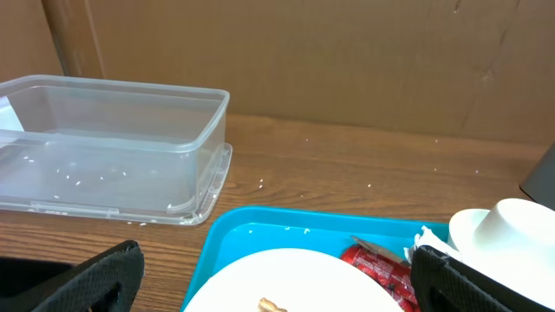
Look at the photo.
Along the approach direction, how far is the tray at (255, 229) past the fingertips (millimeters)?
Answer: 188 millimeters along the approach axis.
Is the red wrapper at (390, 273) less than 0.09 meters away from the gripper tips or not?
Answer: Nope
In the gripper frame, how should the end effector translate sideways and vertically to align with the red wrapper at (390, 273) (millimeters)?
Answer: The sideways and vertical offset from the gripper's axis to the red wrapper at (390, 273) is 109 millimeters right and 148 millimeters down.
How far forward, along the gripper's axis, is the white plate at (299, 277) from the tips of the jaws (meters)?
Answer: Around 0.114 meters forward.
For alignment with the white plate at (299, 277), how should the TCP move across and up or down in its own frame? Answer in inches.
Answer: To center the white plate at (299, 277) on the tool axis, the gripper moves 0.8 inches right and 5.7 inches down.
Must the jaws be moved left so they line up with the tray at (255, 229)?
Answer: Yep
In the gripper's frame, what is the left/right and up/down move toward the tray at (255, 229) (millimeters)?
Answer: The in-plane displacement from the gripper axis to the tray at (255, 229) amounts to 26 millimeters left and 149 millimeters down.
